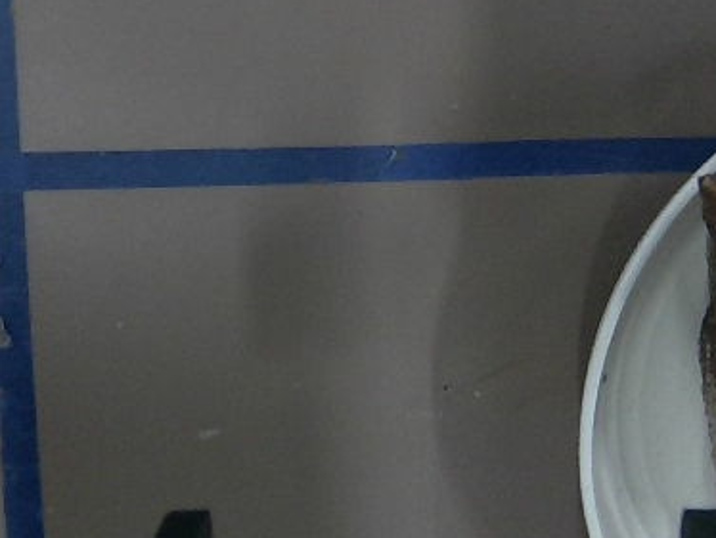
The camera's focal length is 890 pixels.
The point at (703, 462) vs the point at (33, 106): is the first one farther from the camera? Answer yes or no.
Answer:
Yes.
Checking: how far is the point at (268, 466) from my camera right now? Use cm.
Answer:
About 25.3 cm.
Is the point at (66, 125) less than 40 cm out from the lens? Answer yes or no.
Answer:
Yes.
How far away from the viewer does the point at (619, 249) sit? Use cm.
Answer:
About 25.2 cm.
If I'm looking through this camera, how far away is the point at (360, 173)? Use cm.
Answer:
About 23.7 cm.
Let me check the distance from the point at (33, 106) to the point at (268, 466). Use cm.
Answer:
About 11.6 cm.
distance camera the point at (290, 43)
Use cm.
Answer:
About 22.7 cm.
